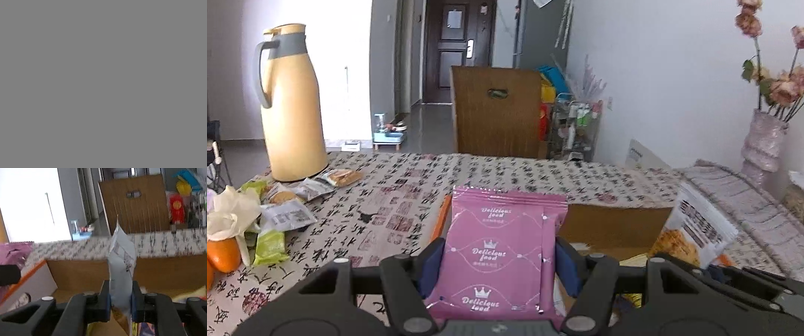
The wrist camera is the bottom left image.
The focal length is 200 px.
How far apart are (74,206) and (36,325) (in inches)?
124.43

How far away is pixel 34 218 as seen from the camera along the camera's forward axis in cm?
288.3

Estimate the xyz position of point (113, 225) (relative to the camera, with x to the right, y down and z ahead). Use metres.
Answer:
(0.056, -0.153, 1.125)

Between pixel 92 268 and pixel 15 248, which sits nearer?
pixel 15 248

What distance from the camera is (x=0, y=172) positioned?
269.3 cm

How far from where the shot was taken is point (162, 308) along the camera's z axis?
0.267ft

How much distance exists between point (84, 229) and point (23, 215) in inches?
40.42

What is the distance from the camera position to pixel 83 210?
3.46 metres

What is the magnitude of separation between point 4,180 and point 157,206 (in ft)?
8.81

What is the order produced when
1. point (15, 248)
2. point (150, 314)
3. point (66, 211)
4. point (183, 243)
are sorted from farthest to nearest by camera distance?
point (66, 211), point (183, 243), point (15, 248), point (150, 314)

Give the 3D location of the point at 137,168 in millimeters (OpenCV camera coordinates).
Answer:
(782, -1953, 4258)

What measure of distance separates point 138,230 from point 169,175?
195.9 centimetres

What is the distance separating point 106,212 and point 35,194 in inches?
79.90

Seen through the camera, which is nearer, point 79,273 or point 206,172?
point 79,273

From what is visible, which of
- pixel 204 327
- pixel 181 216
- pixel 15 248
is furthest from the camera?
pixel 181 216

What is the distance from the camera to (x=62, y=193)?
2.67m

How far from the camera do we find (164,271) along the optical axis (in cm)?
30.7

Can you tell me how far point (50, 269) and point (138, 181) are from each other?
902 mm

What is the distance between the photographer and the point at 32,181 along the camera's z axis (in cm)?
265.3

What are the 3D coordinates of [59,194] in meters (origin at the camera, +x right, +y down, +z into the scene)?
(-0.631, -0.815, 2.656)

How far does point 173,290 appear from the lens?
31.5 centimetres

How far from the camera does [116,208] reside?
1.10 metres

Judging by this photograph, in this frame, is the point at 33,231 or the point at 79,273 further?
the point at 33,231
